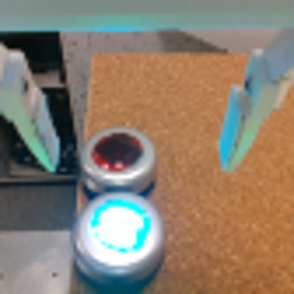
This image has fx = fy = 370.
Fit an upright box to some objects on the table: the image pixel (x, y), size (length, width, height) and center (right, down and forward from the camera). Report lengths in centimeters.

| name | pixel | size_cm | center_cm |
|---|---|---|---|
| silver push button light | [117, 236] | [6.3, 6.1, 4.2] | [-2.0, 7.1, 27.6] |
| silver button with red top | [117, 159] | [6.2, 6.0, 4.1] | [-2.3, 1.9, 32.3] |

